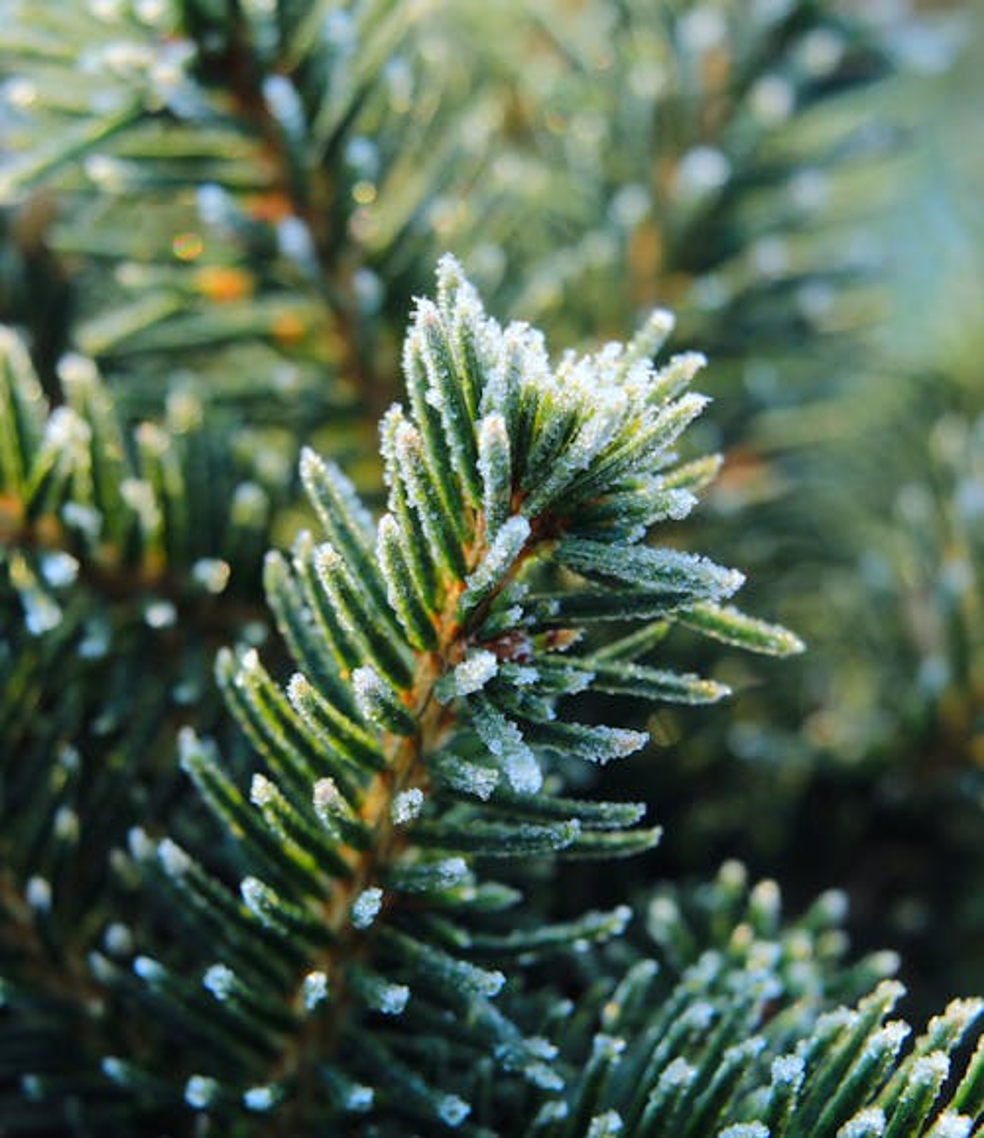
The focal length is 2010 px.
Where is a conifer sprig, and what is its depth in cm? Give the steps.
Position in the image: (437, 713)
Edges: (284, 1115), (656, 317)
Size in the image = √((656 − 284)² + (1115 − 317)²) = 880 px
Real size ≈ 7.2 cm
Distance from the camera = focal length × real size ÷ size in the image = 2010 × 7.2 ÷ 880 = 16.4 cm
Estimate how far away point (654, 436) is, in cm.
15.7
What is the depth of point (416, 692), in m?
0.17
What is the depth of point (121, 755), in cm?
19.5
